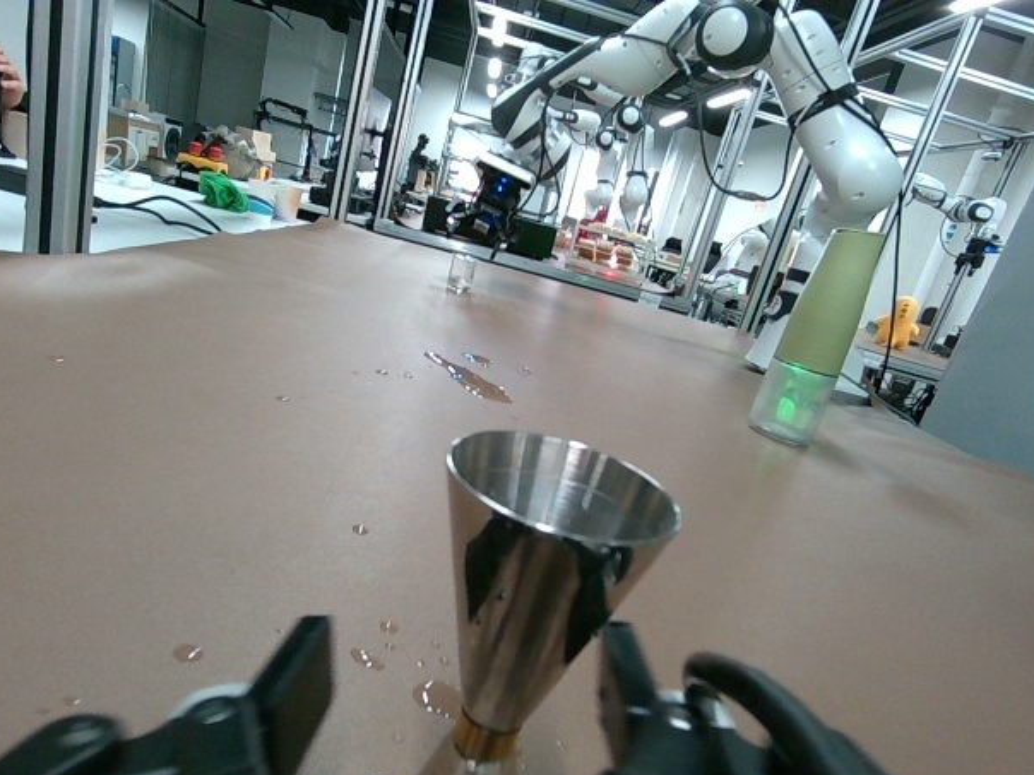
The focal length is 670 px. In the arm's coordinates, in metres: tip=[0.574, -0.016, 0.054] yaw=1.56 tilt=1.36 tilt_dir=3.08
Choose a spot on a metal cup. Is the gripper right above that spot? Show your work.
Metal cup: pixel (558, 573)
Where the gripper would land: (465, 668)
Gap right in the image ≈ 0.011 m
Gap up in the image ≈ -0.020 m (as if seen from straight overhead; perspective puts the point's pixel above the landing spot)
Image right, in the arm's axes = (cos(yaw), sin(yaw)) = (cos(1.56), sin(1.56)) = (0.011, 1.000)
Image up, in the arm's axes = (-sin(yaw), cos(yaw)) = (-1.000, 0.011)
Move = gap right × image right + gap up × image up = 0.011 × (0.011, 1.000) + (-0.020) × (-1.000, 0.011) = (0.020, 0.011) m
New position = tip + move = (0.574, -0.016) + (0.020, 0.011) = (0.594, -0.005) m
Distance to move = √(0.020² + 0.011²) = 0.023 m
Lined up (within 0.02 m)? 0.023 ≥ 0.02, so no
